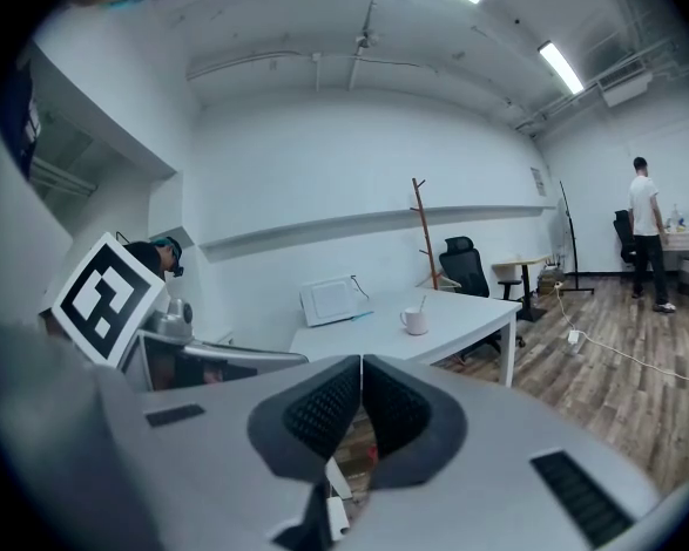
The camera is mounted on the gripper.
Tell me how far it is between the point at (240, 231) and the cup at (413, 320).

1.44 metres

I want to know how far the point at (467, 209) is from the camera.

1.76 metres

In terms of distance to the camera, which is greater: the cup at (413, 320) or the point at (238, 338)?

the point at (238, 338)

